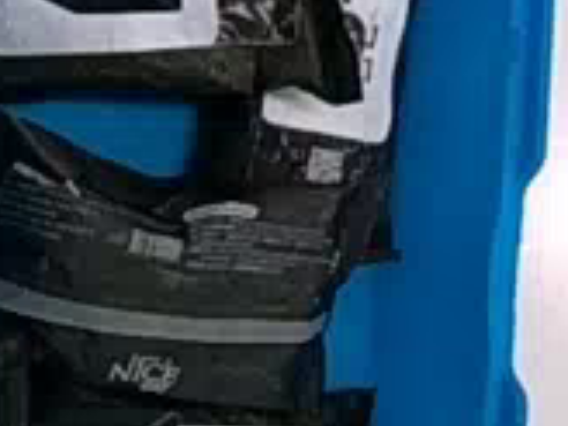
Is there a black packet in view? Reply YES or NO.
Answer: YES
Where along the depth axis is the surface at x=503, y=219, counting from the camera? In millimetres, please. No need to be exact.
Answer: 276 mm
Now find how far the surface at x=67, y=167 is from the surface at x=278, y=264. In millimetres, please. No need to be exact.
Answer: 70 mm
